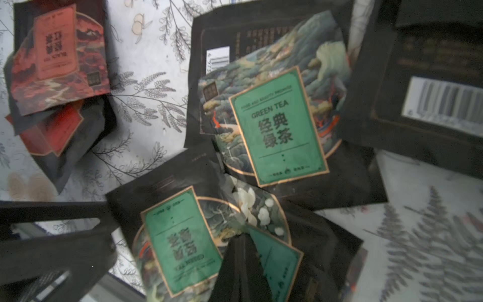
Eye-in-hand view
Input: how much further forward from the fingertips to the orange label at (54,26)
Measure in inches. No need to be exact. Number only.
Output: 3
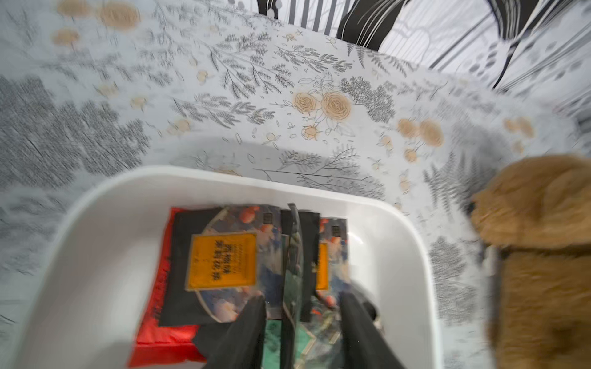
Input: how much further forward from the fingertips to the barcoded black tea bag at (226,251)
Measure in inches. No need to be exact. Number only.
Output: 2
